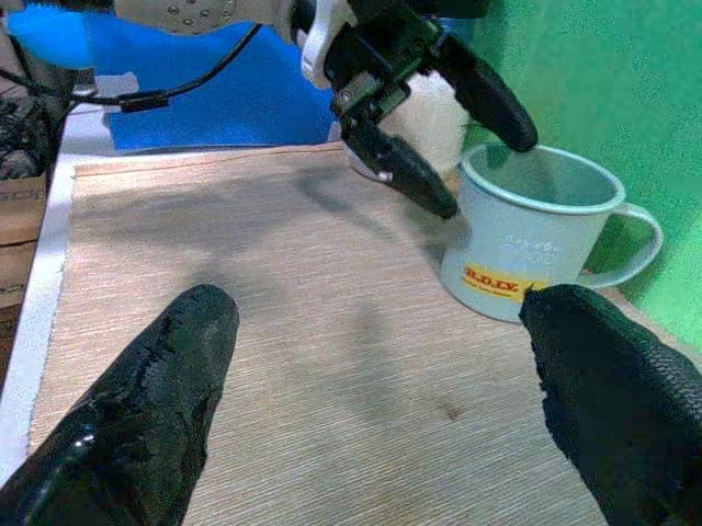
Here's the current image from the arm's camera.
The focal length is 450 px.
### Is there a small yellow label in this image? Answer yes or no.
Yes

